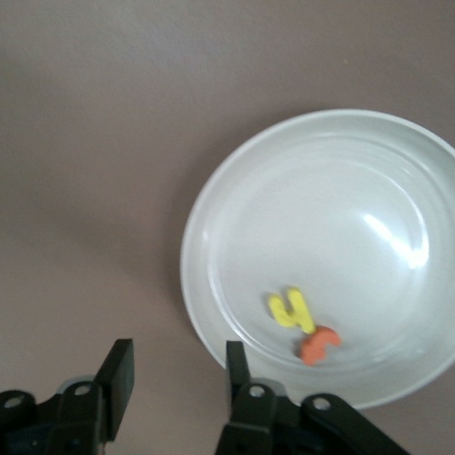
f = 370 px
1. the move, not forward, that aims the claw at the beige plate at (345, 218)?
4.2 inches to the right, 2.2 inches up
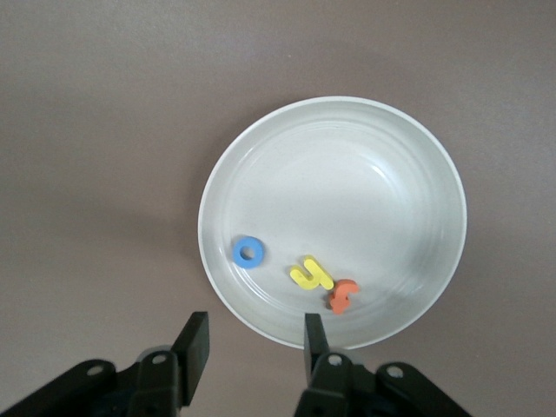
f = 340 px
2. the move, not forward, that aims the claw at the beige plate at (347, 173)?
2.5 inches to the right, 3.0 inches up
